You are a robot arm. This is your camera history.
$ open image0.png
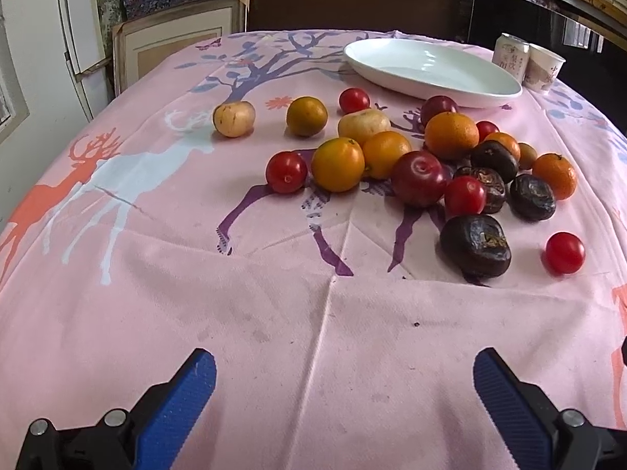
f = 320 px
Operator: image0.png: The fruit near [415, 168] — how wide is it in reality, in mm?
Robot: 38 mm.
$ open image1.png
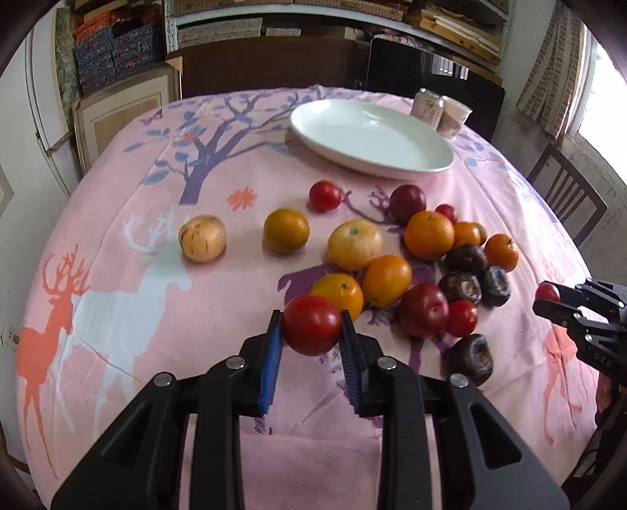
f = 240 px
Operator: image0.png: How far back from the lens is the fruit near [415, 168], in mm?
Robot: 193 mm.
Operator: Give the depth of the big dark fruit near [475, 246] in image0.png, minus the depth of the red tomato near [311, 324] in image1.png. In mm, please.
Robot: 64 mm.
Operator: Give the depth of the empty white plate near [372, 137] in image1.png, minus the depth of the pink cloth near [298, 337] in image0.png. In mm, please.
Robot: 194 mm.
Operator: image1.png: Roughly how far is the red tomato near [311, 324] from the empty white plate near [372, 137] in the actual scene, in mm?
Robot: 344 mm.
